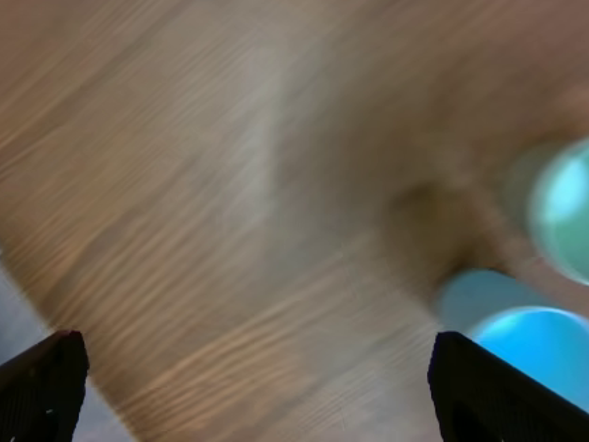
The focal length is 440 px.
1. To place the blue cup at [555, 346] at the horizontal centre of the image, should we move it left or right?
left
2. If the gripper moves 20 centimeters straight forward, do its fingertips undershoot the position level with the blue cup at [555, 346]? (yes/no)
no
